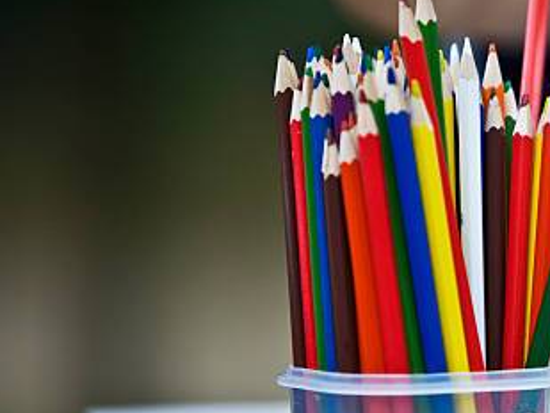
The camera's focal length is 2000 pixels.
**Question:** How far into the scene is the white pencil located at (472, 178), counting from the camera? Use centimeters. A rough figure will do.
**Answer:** 60 centimeters

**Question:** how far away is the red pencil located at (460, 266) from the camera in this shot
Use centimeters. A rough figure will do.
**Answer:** 59 centimeters

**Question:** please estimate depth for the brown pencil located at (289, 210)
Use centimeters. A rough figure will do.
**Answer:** 61 centimeters

